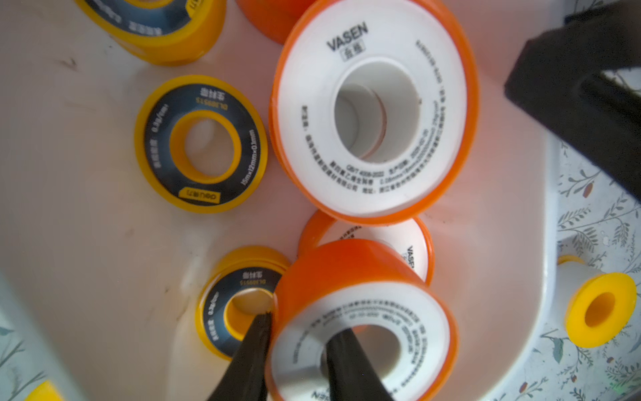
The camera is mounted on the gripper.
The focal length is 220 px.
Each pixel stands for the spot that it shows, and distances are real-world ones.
Prompt: How far apart, point to point, are point 524,84 and point 499,343?
Response: 93 millimetres.

Prompt: Give me the difference in range between point 246,65 and point 524,84, the first being farther.
Response: 42 millimetres.

Prompt: Verify: point 298,238 has smaller depth from the camera than point 569,87. (Y/N)
Response: N.

